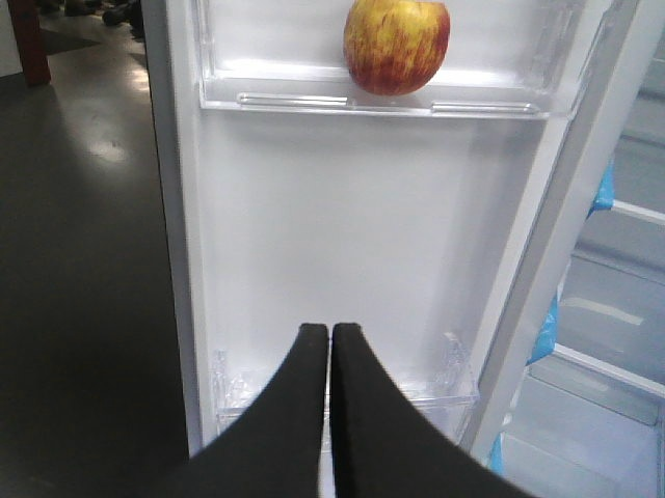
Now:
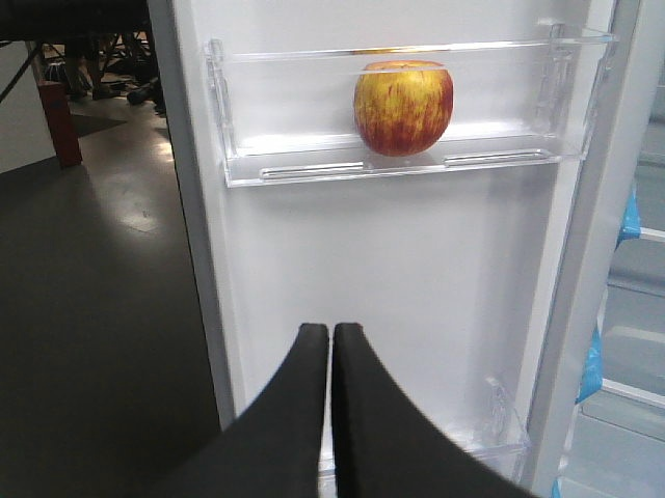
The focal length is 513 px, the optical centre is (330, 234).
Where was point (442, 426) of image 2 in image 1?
[397, 375]
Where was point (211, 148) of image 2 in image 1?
[188, 67]
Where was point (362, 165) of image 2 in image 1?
[345, 101]
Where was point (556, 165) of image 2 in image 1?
[543, 123]
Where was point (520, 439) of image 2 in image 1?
[470, 393]
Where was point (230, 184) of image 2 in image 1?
[204, 104]
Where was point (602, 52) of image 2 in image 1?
[607, 5]
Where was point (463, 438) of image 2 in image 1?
[415, 387]
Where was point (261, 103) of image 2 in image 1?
[245, 21]
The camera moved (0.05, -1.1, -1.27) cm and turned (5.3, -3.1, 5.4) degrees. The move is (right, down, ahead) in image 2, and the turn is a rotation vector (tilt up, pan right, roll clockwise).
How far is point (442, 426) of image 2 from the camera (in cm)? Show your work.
Match in image 1: (397, 375)
Lens distortion: small
Corrected for the turn = (397, 375) rotated by (-5.3, 3.1, -5.4) degrees = (444, 420)
Parallax in y = 420 - 426 = -6 px, too small to triangulate
Depth ~ 61.0 cm
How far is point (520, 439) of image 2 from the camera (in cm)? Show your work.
Match in image 1: (470, 393)
Lens distortion: small
Corrected for the turn = (470, 393) rotated by (-5.3, 3.1, -5.4) degrees = (523, 434)
Parallax in y = 434 - 439 = -5 px, too small to triangulate
Depth ~ 56.7 cm
